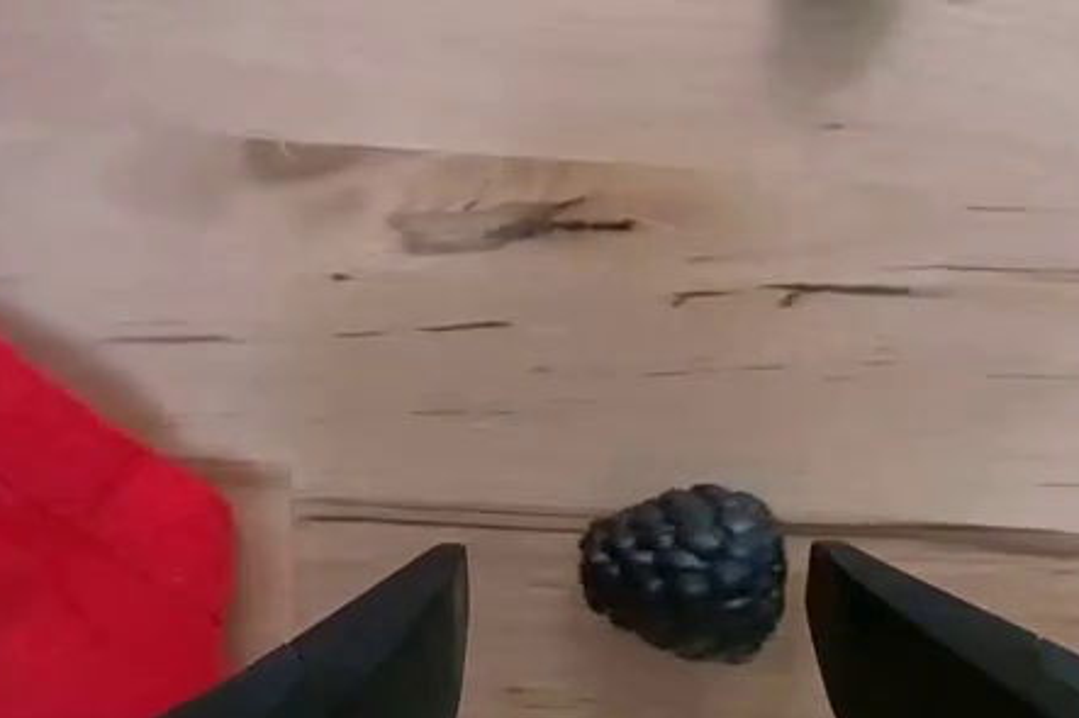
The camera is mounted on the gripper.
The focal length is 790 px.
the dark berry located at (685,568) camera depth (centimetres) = 10.5
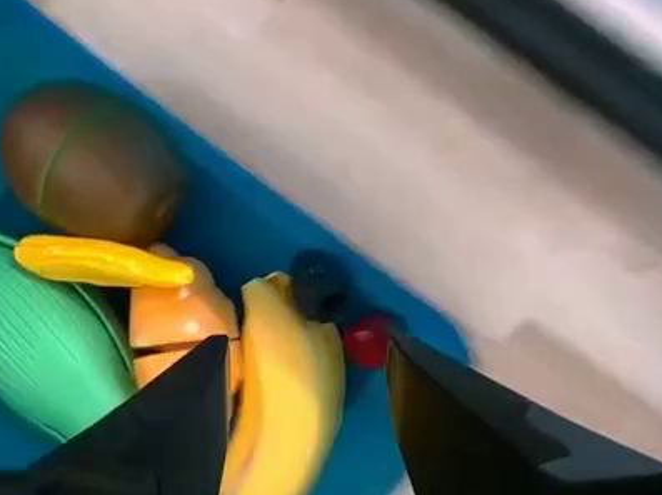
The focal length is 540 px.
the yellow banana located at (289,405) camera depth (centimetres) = 18.3
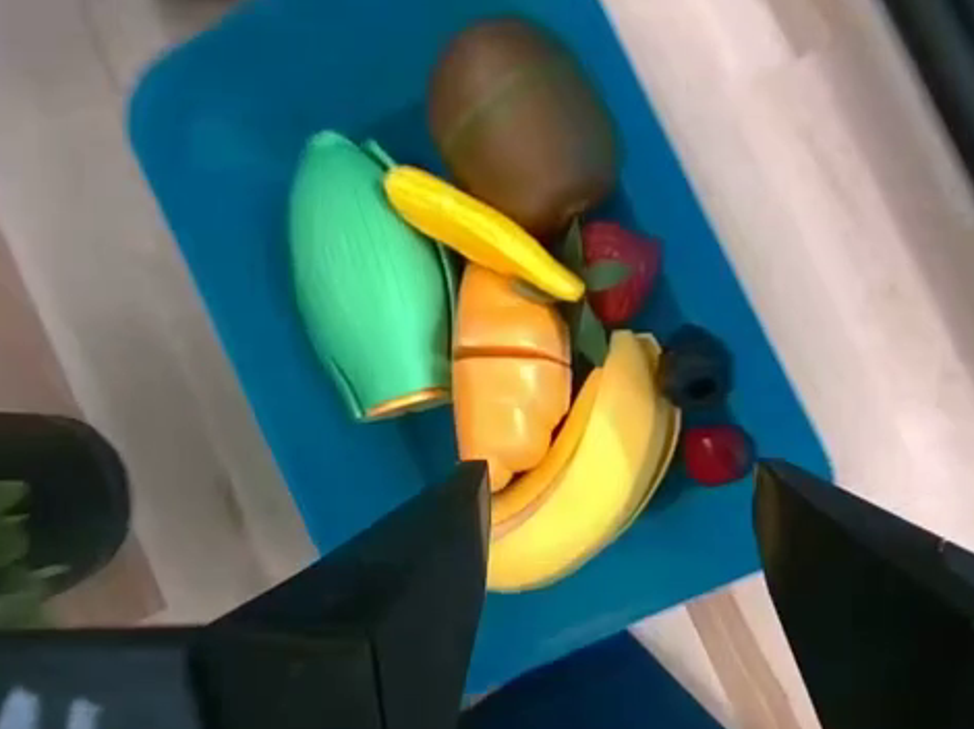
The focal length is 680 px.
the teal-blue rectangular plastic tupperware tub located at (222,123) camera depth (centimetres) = 19.9
